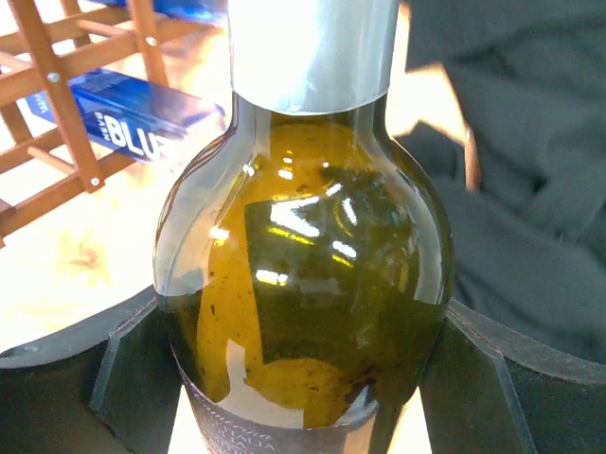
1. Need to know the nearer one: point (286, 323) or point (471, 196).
point (286, 323)
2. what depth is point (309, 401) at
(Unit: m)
Depth: 0.086 m.
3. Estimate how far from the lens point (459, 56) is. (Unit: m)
Roughly 0.343 m.
